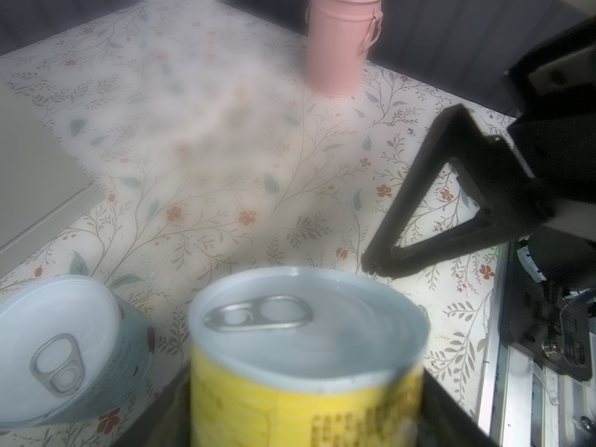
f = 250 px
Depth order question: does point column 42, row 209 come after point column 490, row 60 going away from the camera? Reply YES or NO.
NO
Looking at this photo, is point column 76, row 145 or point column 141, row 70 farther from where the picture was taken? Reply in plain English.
Looks like point column 141, row 70.
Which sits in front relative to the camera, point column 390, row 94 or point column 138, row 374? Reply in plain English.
That would be point column 138, row 374.
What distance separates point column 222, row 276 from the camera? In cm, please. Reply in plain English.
Depth: 23.4 cm.
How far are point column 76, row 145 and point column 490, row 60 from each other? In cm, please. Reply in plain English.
Roughly 61.9 cm.
